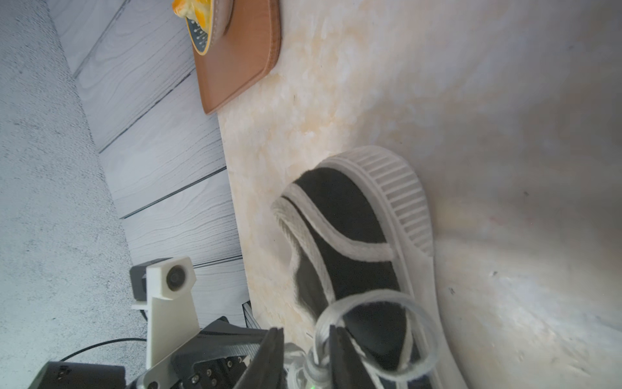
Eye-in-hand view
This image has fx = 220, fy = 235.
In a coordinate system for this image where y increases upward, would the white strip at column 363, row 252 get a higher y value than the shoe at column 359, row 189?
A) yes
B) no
B) no
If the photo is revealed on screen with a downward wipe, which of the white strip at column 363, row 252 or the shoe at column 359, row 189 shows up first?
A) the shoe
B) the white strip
A) the shoe
